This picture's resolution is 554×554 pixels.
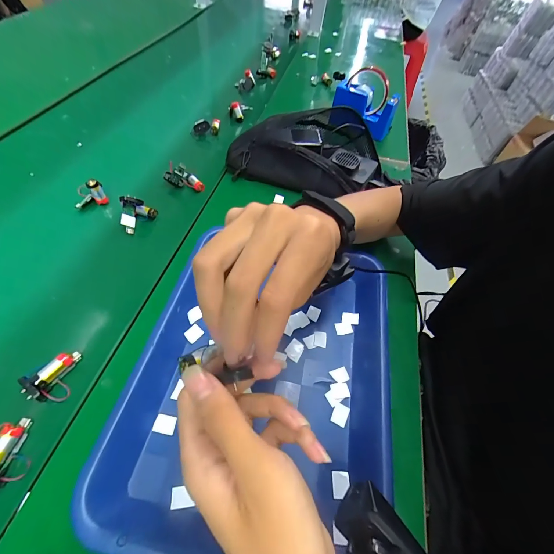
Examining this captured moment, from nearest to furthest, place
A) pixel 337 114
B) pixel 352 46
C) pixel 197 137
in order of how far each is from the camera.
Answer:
pixel 337 114, pixel 197 137, pixel 352 46

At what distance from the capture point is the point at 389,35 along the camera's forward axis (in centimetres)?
137.5

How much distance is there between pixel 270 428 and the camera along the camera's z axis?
0.192 meters

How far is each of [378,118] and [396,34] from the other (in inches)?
48.04

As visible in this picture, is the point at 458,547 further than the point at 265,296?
Yes

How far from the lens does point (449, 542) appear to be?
269 mm

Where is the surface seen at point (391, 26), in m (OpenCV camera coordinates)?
(0.558, -1.220, 1.356)

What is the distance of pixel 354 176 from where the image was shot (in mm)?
453

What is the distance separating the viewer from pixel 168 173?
0.470m

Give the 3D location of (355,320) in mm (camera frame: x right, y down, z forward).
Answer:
(98, 55, 350)

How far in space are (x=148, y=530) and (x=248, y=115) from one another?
0.703 metres

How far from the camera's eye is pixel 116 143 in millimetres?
524

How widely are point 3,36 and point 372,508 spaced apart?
1.718 m

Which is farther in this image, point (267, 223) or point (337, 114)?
point (337, 114)

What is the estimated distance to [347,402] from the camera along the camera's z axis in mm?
297

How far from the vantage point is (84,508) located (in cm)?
21.0

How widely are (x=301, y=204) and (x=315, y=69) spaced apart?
945 mm

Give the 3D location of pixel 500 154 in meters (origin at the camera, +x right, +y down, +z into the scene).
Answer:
(1.555, -0.850, 1.937)

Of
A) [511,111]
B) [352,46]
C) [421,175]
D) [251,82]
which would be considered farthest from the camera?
[511,111]

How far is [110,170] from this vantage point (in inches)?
20.03

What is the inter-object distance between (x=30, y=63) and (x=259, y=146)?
1.343 metres

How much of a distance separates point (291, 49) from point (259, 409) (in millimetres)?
1196

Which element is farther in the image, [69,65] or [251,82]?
[69,65]
